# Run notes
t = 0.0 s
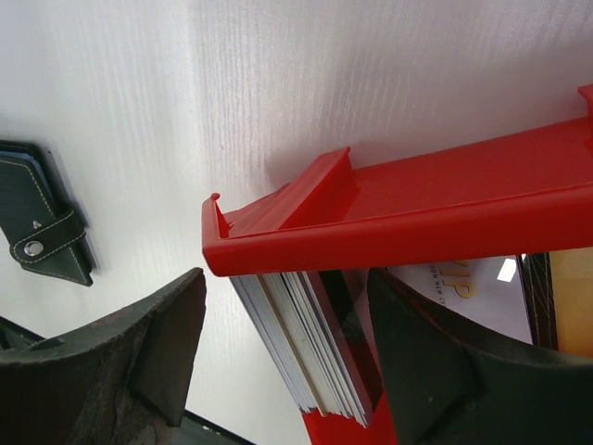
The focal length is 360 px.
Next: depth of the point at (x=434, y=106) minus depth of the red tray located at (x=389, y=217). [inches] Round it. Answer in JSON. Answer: {"value_in": 2}
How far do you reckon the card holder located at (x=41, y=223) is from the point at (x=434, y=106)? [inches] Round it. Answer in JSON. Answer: {"value_in": 10}
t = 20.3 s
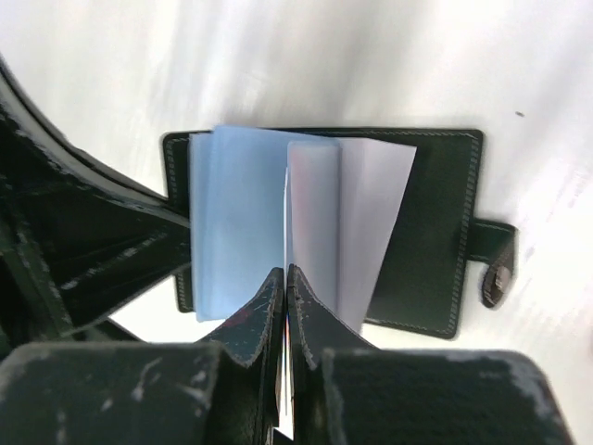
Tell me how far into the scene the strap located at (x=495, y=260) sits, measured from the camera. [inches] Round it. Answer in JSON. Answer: {"value_in": 7}
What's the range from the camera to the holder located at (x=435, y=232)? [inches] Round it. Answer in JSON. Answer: {"value_in": 7}
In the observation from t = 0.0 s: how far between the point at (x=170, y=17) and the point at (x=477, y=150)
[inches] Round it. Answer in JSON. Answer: {"value_in": 5}
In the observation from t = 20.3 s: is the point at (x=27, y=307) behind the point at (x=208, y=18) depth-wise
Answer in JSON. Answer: {"value": false}
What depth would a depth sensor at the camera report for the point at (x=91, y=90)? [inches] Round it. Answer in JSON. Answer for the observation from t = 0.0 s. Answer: {"value_in": 8}
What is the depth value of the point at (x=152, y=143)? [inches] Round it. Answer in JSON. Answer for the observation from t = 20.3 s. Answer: {"value_in": 9}
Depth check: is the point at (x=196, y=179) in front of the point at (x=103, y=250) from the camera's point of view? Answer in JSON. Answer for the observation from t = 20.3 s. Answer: {"value": false}
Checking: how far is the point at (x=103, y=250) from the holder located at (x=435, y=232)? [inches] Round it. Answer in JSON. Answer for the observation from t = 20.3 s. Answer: {"value_in": 6}
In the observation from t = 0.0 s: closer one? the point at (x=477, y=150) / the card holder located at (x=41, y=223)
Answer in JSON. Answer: {"value": "point at (x=477, y=150)"}
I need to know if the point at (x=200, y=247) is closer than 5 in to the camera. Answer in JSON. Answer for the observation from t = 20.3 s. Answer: {"value": false}
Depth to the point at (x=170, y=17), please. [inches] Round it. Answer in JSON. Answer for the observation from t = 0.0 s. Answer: {"value_in": 6}
